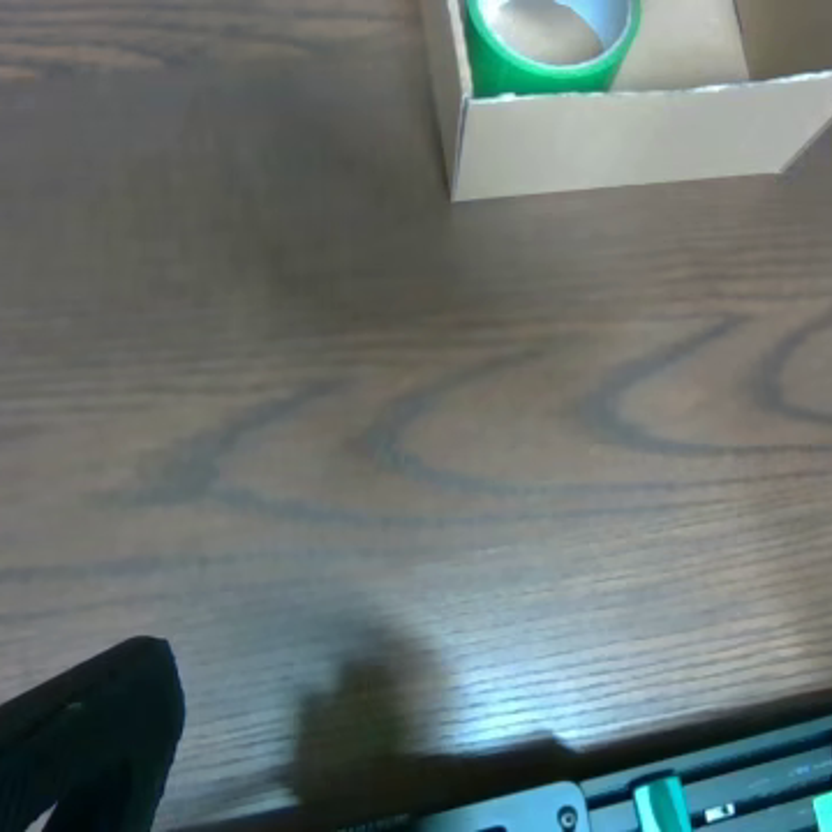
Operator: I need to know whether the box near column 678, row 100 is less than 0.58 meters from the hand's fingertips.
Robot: yes
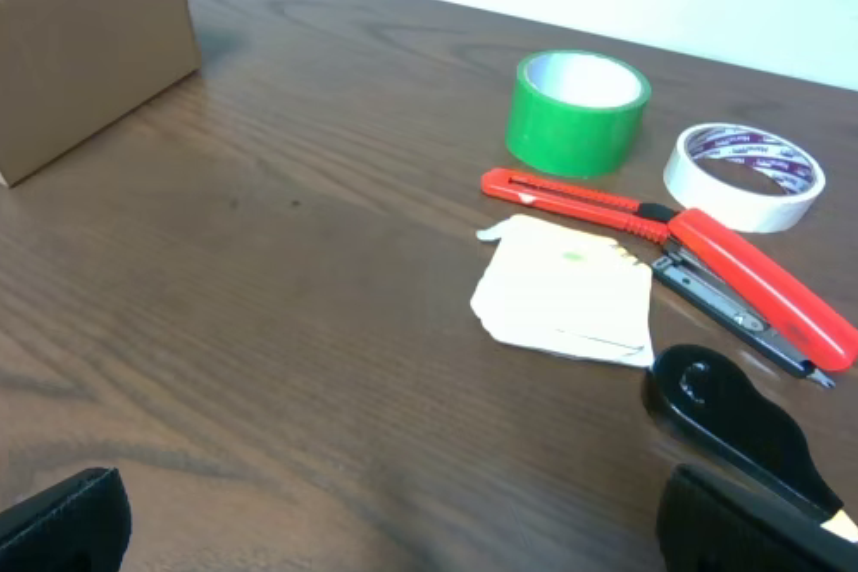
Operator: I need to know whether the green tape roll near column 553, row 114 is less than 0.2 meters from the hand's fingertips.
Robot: no
